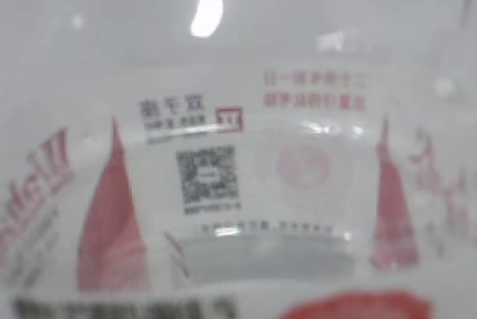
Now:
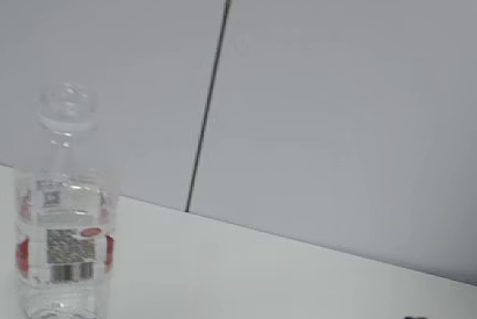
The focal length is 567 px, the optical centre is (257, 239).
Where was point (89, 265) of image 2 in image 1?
out of view
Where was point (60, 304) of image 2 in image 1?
out of view
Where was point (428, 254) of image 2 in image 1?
out of view
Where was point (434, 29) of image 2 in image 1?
out of view
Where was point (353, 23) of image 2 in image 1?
out of view
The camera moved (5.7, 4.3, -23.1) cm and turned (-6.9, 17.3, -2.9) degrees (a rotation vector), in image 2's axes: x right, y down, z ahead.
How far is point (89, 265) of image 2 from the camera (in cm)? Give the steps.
Match in image 1: out of view, so can't triangulate
Estimated depth ≈ 35.9 cm
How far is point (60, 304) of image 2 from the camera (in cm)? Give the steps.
Match in image 1: out of view, so can't triangulate
Estimated depth ≈ 37.8 cm
